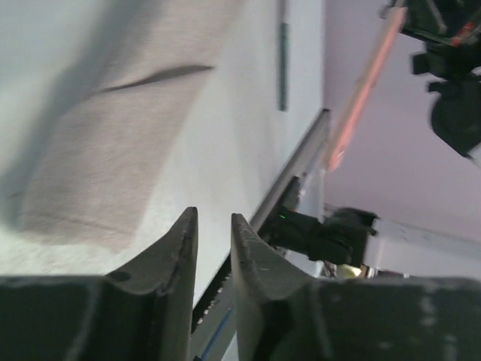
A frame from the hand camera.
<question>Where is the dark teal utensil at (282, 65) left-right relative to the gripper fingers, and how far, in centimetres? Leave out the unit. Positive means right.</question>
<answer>9.0</answer>
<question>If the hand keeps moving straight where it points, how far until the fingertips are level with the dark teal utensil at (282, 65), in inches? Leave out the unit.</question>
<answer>12.4</answer>
